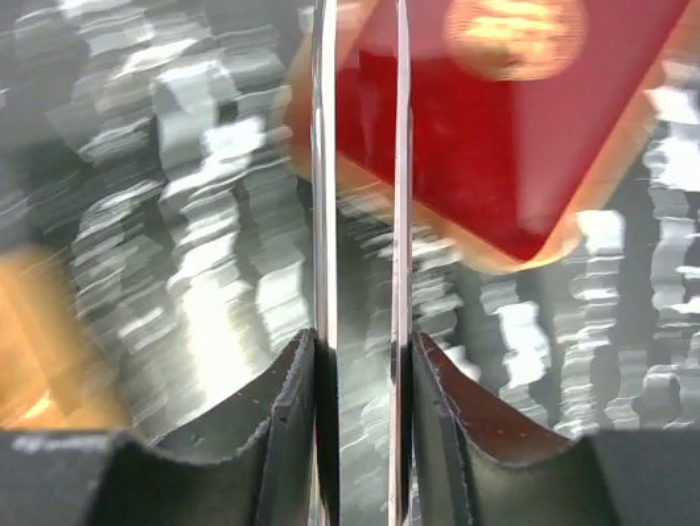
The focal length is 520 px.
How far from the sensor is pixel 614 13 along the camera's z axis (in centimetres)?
27.6

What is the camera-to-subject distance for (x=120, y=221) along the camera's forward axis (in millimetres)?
318

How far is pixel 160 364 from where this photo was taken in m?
0.33

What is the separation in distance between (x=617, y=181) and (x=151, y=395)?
12.43 inches

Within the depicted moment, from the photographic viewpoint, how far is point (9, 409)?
0.29 metres

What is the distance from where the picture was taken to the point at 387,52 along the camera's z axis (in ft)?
0.94

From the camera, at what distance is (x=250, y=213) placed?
31.2 cm

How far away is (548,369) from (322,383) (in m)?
0.23

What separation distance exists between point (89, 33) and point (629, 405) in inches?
15.43

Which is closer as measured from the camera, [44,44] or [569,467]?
[569,467]

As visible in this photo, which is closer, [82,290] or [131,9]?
[131,9]

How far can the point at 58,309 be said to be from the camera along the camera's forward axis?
326 mm

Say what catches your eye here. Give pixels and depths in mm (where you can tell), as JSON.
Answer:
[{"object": "red tray", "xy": [523, 124], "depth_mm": 289}, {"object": "thin clear sheet", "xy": [362, 151]}]

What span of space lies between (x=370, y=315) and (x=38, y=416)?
0.19 m

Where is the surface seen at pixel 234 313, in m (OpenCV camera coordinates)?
(-0.071, 0.032, 0.323)

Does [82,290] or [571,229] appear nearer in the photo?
[571,229]

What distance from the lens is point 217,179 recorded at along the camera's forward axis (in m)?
0.31

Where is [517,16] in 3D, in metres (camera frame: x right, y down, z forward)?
(0.091, -0.135, 0.281)
